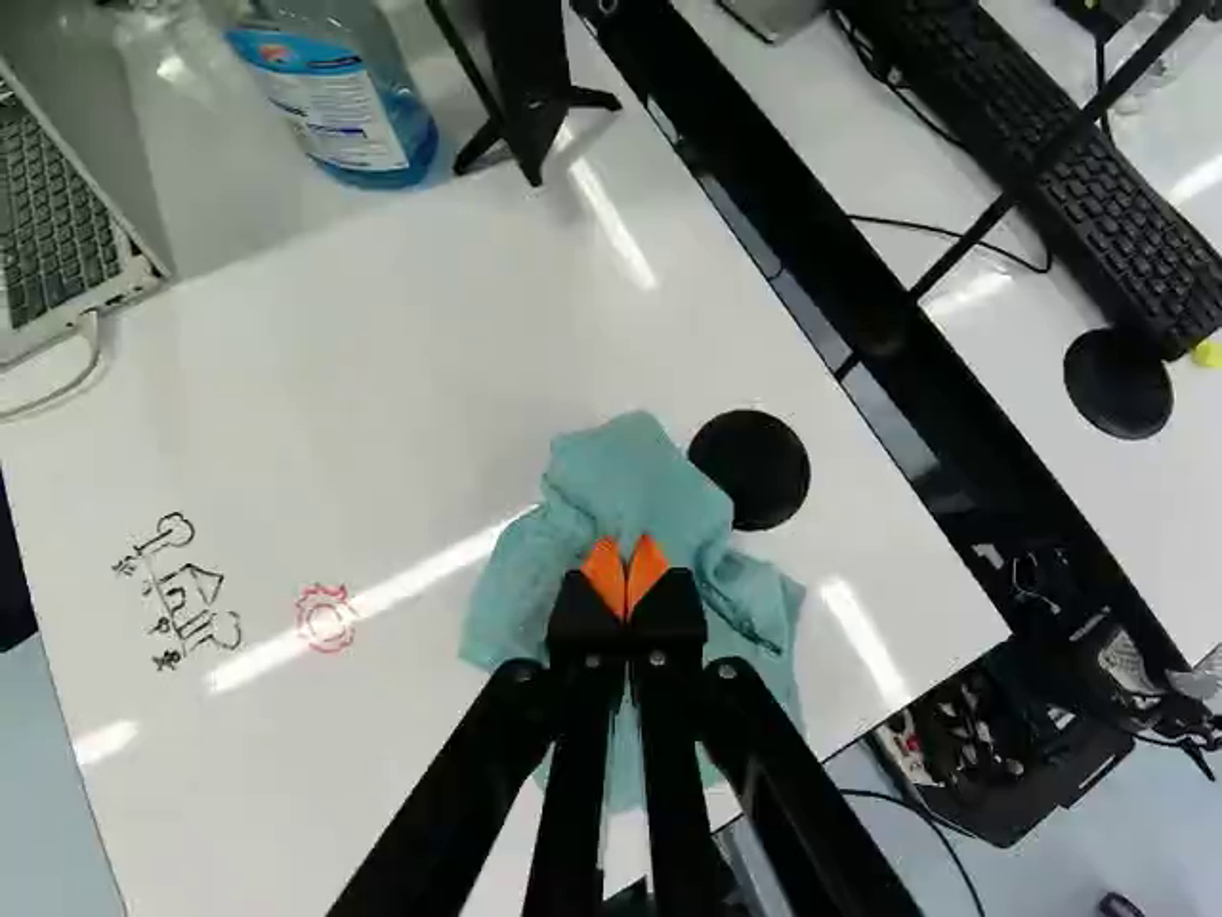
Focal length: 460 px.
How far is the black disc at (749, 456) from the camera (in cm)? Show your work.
Physical span ≈ 9.2 cm
Edge pixels: (721, 412), (789, 518)
Span in the image = √((789 − 721)² + (518 − 412)²) = 126 px
Depth = focal length × physical span ÷ span in the image = 460 × 9.2 ÷ 126 = 33.6 cm
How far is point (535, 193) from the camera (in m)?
0.383
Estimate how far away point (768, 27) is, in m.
0.408
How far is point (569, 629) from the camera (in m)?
0.131
